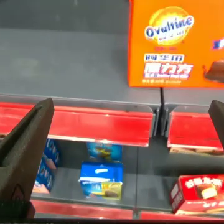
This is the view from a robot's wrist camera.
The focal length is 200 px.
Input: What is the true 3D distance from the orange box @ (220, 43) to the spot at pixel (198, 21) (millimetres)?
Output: 34 mm
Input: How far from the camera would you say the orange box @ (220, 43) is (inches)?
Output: 7.4 in
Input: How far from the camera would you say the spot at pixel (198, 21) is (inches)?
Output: 6.8 in
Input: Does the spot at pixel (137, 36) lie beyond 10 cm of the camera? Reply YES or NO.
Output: YES
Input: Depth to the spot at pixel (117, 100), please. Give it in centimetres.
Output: 22.8 cm
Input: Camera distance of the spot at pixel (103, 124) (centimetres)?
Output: 22.9 cm
